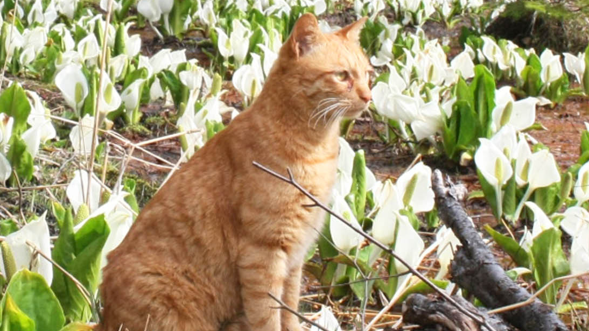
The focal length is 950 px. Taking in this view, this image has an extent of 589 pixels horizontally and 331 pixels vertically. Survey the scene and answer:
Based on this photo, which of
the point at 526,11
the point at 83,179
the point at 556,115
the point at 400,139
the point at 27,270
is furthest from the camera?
the point at 526,11

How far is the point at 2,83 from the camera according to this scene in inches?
211

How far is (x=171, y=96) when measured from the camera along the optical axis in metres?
5.25

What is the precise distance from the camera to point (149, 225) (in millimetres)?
2453

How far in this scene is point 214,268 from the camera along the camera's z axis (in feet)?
8.04

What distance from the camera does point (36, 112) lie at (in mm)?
3958

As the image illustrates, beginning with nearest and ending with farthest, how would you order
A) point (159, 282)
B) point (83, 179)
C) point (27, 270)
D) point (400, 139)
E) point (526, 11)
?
point (27, 270) → point (159, 282) → point (83, 179) → point (400, 139) → point (526, 11)

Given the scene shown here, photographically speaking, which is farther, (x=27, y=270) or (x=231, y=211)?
(x=231, y=211)

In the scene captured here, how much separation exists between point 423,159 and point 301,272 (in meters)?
2.09

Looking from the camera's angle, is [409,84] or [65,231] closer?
[65,231]

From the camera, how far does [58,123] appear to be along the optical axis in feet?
16.3

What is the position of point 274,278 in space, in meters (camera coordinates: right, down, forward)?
(-0.05, 0.29, 2.42)

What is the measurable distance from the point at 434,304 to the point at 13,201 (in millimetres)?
2194

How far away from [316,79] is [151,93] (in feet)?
7.83

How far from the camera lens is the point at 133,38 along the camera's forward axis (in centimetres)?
553

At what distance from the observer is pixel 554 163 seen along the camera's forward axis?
3.46 m

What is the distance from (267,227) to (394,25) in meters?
4.95

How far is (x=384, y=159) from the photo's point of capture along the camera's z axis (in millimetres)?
4827

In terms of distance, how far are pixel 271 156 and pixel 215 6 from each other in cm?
550

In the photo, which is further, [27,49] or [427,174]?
[27,49]

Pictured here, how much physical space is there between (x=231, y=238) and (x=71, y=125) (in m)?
2.58

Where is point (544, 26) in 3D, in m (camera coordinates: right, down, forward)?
(1.96, -1.10, 7.59)

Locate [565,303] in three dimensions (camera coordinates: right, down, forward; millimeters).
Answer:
(813, 414, 2924)
